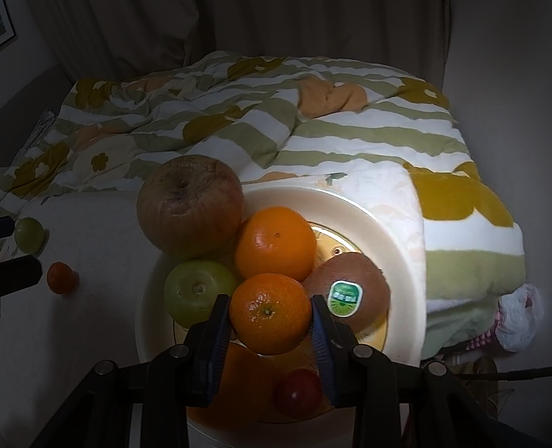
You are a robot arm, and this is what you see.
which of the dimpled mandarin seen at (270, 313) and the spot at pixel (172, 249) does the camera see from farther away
spot at pixel (172, 249)

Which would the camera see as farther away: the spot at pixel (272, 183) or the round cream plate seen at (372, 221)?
spot at pixel (272, 183)

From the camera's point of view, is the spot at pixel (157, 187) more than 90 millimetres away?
Yes

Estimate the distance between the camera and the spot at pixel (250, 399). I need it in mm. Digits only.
110

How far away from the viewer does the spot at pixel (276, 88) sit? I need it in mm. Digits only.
759

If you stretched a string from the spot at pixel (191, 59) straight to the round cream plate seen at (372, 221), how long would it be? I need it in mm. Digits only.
1310

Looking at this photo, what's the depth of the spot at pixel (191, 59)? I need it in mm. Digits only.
1053

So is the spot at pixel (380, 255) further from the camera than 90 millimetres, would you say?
Yes

